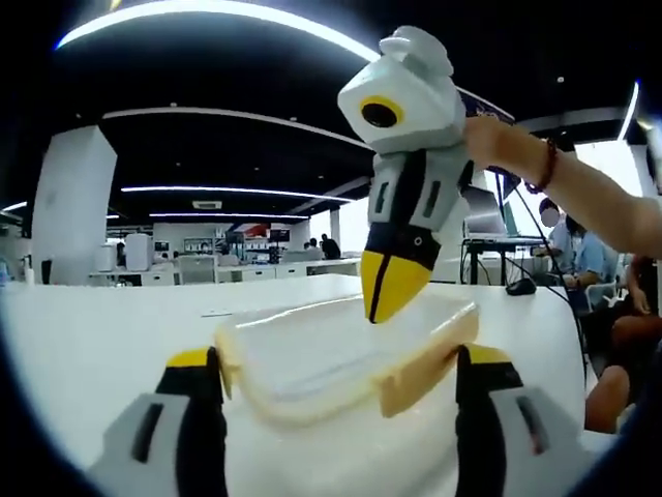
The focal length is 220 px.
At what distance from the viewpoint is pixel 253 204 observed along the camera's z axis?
532.6cm

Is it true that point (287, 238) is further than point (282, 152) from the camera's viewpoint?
Yes

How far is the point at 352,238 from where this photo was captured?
5068 millimetres

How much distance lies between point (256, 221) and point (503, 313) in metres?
5.478

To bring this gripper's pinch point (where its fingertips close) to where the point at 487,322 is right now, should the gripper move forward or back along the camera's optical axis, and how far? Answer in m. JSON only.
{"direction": "forward", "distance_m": 0.144}

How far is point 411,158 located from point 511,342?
0.247 meters

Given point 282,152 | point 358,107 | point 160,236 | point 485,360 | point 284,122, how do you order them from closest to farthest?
1. point 485,360
2. point 358,107
3. point 284,122
4. point 282,152
5. point 160,236

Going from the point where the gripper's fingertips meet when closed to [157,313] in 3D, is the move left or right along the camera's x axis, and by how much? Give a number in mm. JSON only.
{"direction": "left", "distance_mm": 399}

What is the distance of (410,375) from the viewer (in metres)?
0.082

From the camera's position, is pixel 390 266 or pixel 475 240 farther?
pixel 475 240

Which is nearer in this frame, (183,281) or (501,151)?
(501,151)

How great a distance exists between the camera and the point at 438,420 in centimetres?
10.4

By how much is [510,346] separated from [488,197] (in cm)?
86.4

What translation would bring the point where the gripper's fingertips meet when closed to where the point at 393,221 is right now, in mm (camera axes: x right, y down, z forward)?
(40, -68, 16)

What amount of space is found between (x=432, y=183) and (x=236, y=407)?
219 mm

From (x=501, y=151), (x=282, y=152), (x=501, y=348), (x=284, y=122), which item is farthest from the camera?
(x=282, y=152)

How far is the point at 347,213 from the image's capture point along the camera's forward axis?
514.9 cm

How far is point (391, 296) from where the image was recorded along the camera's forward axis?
132 millimetres

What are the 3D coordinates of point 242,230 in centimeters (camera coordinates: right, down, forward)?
(-234.1, -42.9, 511.7)

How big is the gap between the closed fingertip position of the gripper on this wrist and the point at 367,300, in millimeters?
34

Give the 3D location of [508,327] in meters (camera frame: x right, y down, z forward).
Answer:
(0.250, 0.116, 0.228)

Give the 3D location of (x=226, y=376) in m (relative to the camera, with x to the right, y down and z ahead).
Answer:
(-0.053, 0.062, 0.083)

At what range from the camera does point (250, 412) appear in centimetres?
12.3

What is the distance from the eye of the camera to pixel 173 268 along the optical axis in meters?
1.750

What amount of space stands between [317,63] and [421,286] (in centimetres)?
241.2

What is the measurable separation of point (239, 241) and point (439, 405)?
5299 mm

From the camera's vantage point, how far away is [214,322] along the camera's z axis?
1.147 ft
